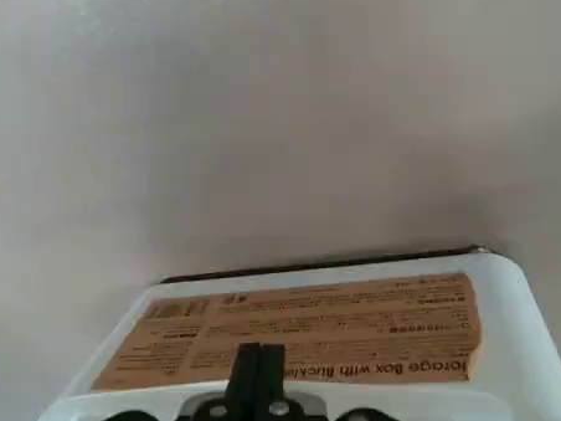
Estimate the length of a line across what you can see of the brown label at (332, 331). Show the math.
Real size ≈ 15.0 cm
Endpoints: (124, 339), (480, 326)
Size in pixels = √((480 − 124)² + (339 − 326)²) = 356 px
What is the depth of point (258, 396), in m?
0.12
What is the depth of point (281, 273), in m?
0.24
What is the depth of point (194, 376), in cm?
18.0
